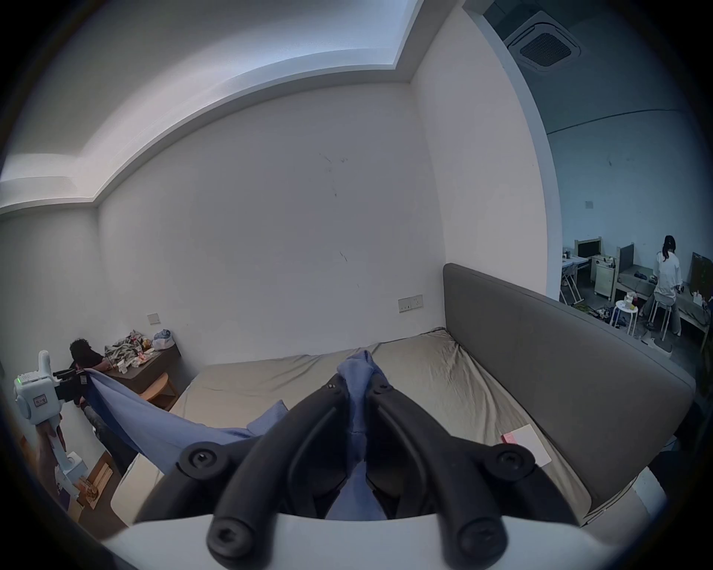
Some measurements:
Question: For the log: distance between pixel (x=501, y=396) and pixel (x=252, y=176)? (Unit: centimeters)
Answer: Around 185.5 cm

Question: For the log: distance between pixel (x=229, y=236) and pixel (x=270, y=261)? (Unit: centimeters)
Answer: Around 34.0 cm

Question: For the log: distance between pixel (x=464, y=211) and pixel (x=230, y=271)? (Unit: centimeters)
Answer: Around 149.5 cm

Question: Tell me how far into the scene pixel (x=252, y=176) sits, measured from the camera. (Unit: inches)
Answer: Around 44.8 in

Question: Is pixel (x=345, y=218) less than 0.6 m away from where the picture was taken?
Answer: No

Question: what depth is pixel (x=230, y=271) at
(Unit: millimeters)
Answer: Around 1268 mm

